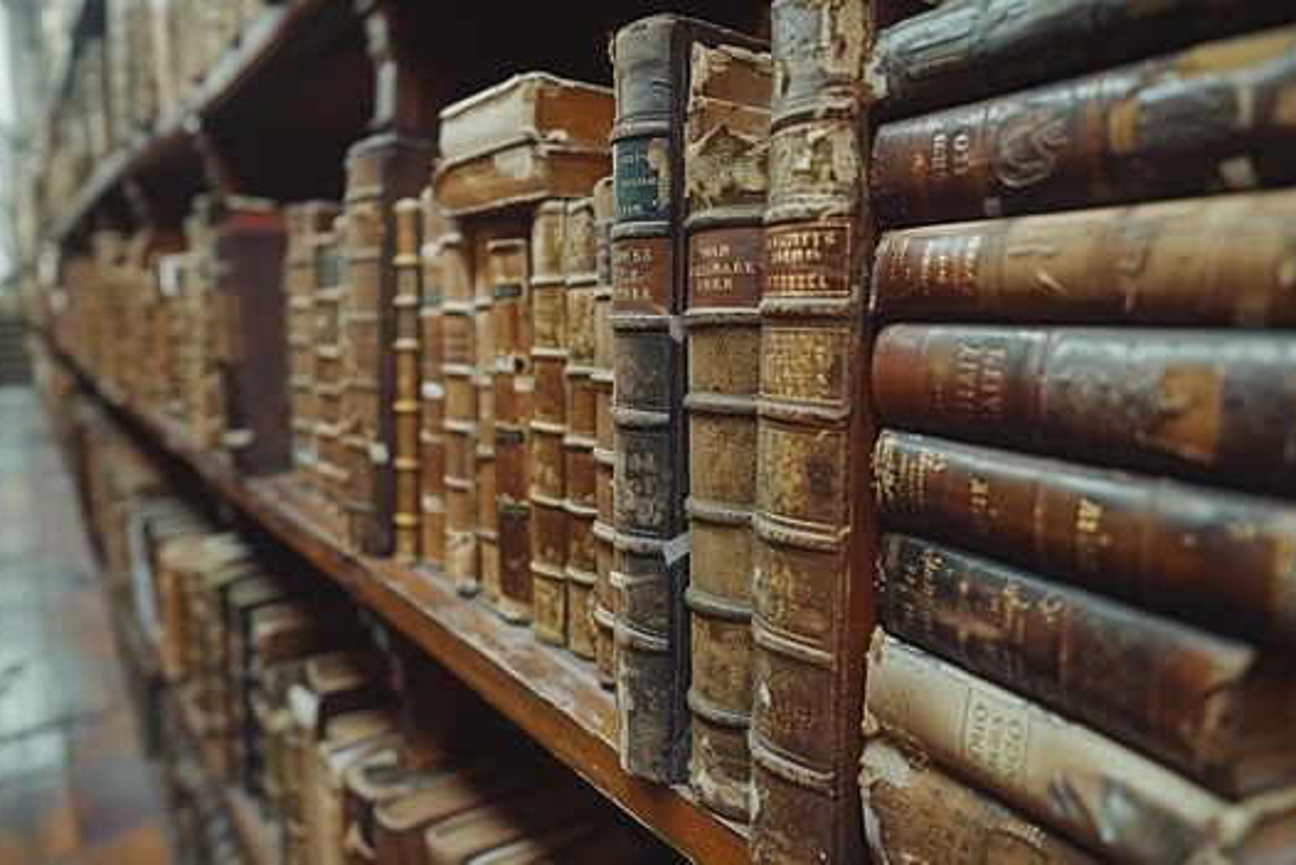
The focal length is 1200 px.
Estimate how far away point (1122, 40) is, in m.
0.281
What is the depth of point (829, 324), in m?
0.344
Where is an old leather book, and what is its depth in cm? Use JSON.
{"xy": [720, 415], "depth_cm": 38.8}
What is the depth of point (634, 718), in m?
0.424
